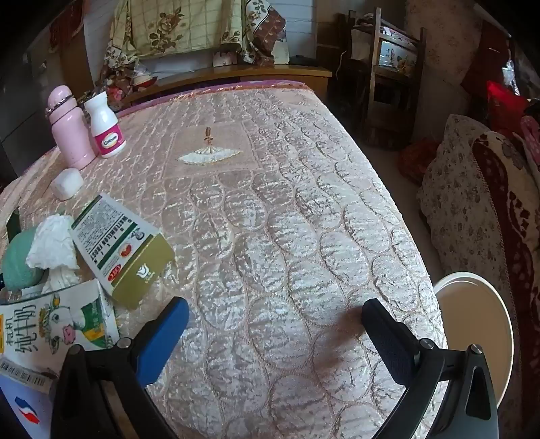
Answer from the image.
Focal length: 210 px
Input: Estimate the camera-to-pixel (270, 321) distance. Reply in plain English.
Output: Close to 10.9 centimetres.
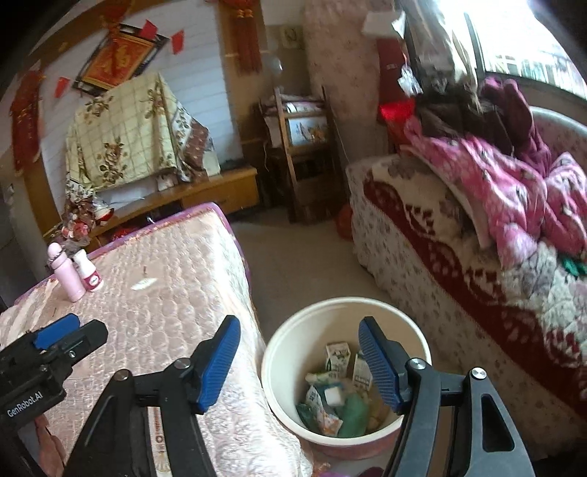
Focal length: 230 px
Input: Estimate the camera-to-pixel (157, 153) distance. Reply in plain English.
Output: Close to 121.6 centimetres.
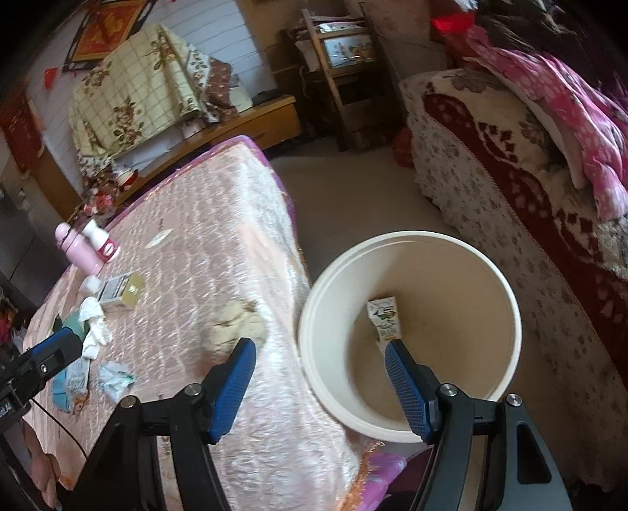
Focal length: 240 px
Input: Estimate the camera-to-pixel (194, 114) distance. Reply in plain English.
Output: Close to 114.1 centimetres.
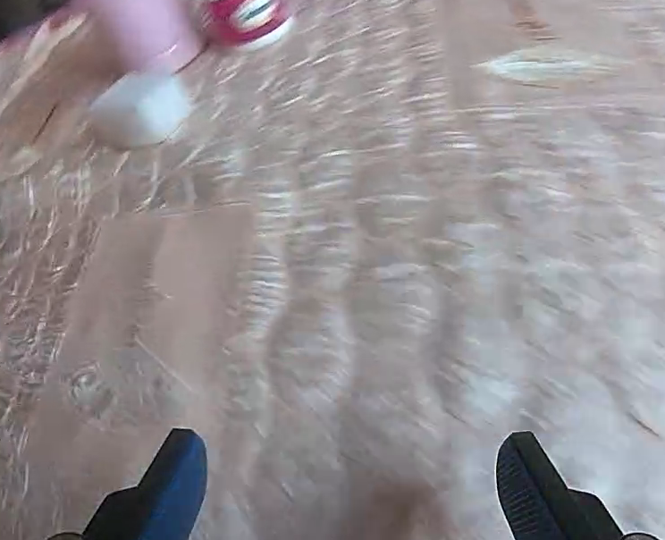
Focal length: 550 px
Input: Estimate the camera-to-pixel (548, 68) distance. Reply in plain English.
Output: Close to 23.4 centimetres.
